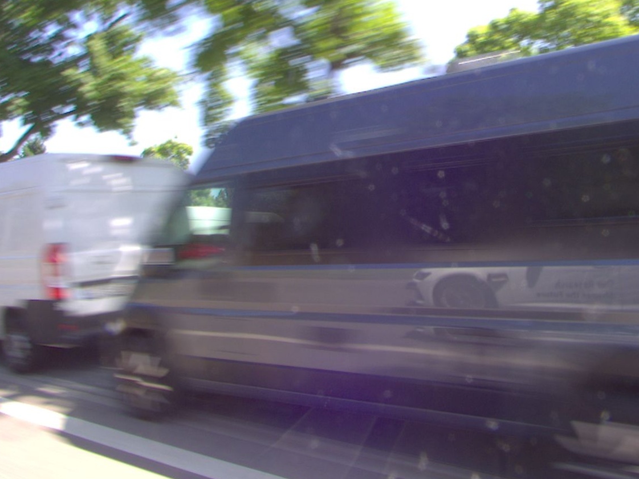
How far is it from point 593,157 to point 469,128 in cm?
70

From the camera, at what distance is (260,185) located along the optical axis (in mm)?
4226

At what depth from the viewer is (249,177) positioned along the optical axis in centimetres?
421

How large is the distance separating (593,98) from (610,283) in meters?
0.92

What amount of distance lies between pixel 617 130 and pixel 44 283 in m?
6.09

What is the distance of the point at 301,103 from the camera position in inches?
156

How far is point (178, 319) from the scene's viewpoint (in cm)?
476

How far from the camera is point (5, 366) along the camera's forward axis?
751cm

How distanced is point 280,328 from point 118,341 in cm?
209

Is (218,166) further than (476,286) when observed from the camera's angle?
Yes

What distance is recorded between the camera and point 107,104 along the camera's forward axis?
1327 centimetres

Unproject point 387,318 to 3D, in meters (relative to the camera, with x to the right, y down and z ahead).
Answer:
(0.43, 0.47, 3.47)

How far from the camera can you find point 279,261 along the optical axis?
13.2ft

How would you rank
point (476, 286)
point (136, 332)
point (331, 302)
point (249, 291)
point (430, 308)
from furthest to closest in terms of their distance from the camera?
point (136, 332) > point (249, 291) > point (331, 302) > point (430, 308) > point (476, 286)

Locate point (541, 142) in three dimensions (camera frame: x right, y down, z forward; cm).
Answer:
(118, -50, 286)

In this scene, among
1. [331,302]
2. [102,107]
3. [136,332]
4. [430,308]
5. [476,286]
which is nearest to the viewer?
[476,286]

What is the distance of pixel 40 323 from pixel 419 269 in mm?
5097

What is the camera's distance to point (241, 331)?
4320 millimetres

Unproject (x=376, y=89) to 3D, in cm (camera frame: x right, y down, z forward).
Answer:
(37, -92, 358)

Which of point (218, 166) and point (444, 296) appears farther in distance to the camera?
point (218, 166)

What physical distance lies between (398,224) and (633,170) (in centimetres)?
135

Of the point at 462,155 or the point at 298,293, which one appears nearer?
the point at 462,155

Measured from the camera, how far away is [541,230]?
9.40 ft
